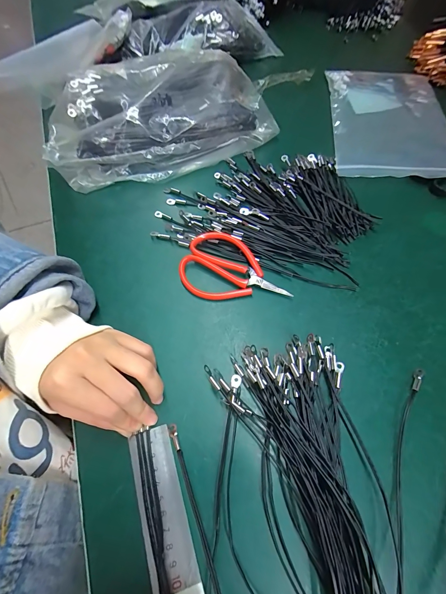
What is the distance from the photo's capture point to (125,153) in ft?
1.16

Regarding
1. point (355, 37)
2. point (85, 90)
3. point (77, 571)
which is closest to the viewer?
point (77, 571)

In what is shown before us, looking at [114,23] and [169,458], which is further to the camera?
[114,23]

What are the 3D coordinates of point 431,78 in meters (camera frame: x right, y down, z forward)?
(0.316, -0.329, 0.430)

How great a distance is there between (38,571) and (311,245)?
0.34 m

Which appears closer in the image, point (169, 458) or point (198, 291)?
point (169, 458)

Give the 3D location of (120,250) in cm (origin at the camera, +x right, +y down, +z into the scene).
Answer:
(-11.6, -5.1, 32.6)

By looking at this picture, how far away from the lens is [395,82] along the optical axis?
1.388 ft

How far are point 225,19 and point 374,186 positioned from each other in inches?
14.13

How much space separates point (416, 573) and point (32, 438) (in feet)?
0.92

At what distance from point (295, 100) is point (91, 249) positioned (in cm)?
36.2

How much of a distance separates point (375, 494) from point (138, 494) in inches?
7.04

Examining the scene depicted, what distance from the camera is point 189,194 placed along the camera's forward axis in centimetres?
35.1

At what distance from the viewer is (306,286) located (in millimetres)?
283

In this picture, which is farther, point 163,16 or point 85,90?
point 163,16

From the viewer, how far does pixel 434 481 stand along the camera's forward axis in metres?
0.20

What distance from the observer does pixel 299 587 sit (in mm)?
178

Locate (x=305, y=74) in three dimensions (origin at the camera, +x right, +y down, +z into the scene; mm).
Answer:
(126, -337, 441)

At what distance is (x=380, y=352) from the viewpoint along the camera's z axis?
0.25 metres

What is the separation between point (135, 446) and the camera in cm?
22.3

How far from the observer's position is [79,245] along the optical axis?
0.33 m

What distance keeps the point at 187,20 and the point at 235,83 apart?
0.16m

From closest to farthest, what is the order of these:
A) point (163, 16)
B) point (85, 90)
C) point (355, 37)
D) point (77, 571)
point (77, 571) → point (85, 90) → point (163, 16) → point (355, 37)
